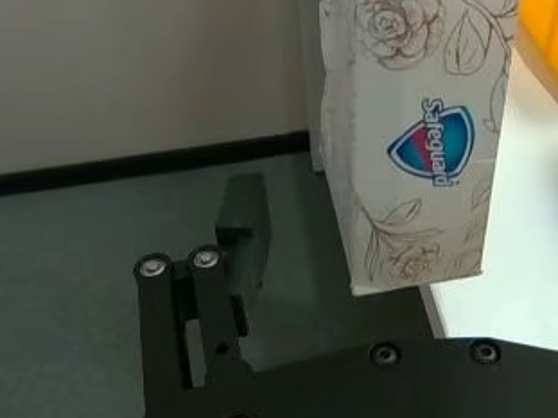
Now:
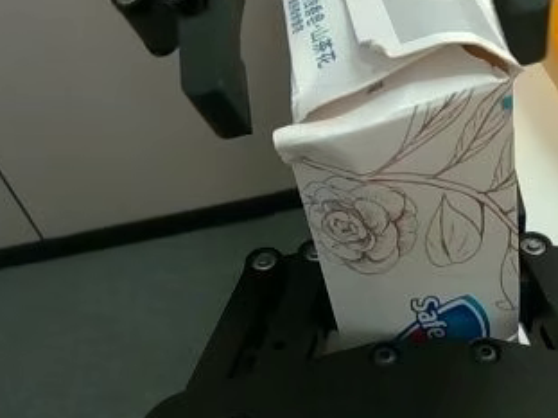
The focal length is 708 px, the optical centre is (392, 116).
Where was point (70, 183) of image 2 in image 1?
out of view
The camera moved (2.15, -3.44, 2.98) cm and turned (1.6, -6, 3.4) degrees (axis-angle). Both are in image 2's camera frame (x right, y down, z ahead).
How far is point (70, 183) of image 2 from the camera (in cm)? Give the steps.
In image 1: out of view, so can't triangulate
Depth by eye ≈ 122.6 cm
